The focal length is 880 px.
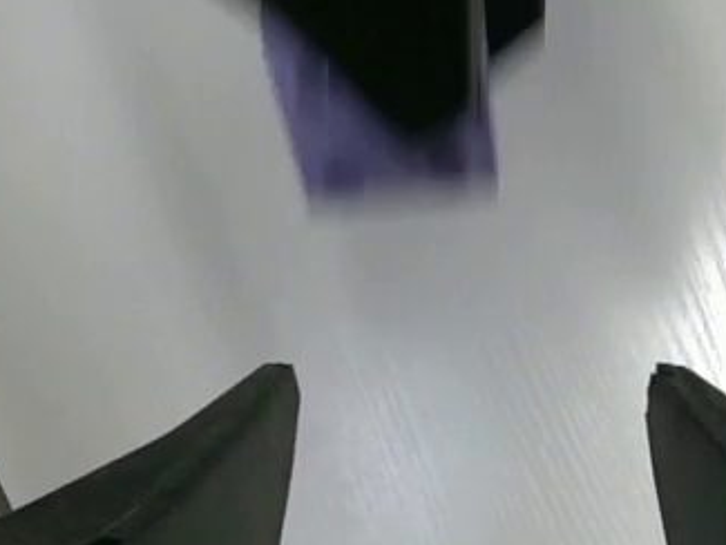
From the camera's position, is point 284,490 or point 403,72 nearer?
point 403,72

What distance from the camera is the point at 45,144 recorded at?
0.362 m

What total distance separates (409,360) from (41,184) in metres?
0.162

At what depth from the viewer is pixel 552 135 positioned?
302 mm

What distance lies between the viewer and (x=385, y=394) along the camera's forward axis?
1.103ft

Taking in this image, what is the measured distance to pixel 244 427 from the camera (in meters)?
0.119

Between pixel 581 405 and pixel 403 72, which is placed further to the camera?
pixel 581 405

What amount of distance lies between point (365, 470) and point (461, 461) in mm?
38

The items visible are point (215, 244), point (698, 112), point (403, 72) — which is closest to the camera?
point (403, 72)

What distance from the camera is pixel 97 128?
0.354m

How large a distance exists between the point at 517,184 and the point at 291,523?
0.162m

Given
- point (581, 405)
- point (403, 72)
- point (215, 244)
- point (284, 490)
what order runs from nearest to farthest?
point (403, 72)
point (284, 490)
point (581, 405)
point (215, 244)

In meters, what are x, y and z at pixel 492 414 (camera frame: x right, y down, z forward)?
(0.048, 0.053, 0.325)

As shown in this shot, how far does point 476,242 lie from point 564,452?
0.276ft

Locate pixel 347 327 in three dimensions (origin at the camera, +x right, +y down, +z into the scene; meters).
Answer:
(-0.005, 0.021, 0.337)

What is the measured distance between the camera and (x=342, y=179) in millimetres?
136

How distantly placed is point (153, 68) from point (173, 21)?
1.9 centimetres

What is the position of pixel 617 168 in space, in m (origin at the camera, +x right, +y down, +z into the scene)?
(0.089, -0.036, 0.298)

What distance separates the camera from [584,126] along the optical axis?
0.299 metres

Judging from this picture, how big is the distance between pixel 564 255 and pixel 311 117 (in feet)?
0.639

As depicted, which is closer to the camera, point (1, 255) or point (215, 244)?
point (215, 244)

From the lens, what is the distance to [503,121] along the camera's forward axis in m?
0.307

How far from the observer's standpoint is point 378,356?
33.5cm
